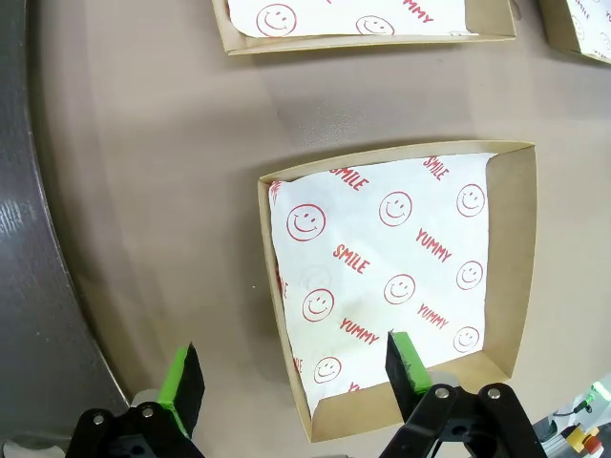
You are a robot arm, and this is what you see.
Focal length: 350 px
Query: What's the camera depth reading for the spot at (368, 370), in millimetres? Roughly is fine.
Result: 194 millimetres
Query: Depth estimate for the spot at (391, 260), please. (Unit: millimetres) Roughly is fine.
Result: 175 millimetres
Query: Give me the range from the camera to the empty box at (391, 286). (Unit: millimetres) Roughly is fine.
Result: 180 millimetres
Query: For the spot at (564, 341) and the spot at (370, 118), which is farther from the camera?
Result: The spot at (564, 341)
